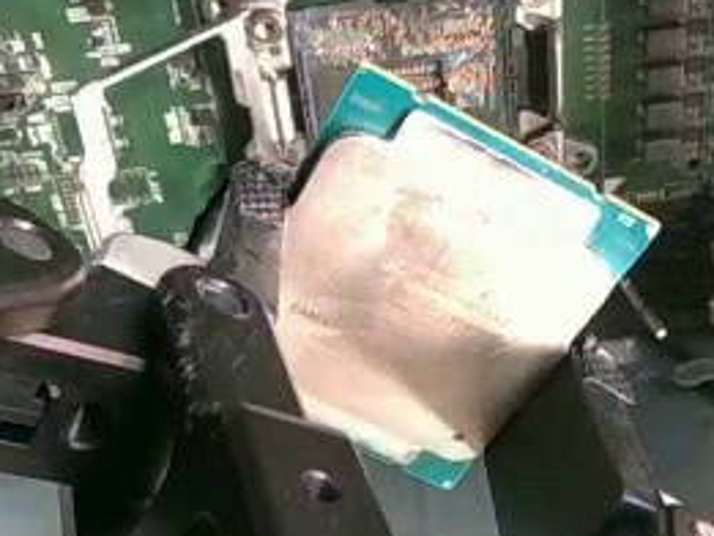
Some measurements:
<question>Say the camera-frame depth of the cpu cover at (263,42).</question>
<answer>I'd say 11.5 in.</answer>
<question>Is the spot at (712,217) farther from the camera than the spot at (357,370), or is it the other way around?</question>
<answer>The spot at (712,217) is the more distant one.</answer>
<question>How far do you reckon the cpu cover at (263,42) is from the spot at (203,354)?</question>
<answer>About 8.0 in.</answer>
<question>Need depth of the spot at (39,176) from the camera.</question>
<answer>I'd estimate 12.6 in.</answer>
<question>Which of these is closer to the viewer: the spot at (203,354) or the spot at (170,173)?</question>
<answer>The closer one is the spot at (203,354).</answer>
